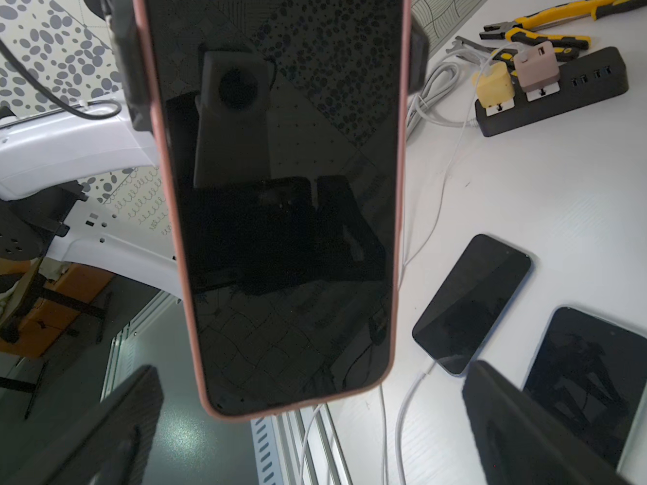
the plug at (535,63) major axis length (meters): 0.062
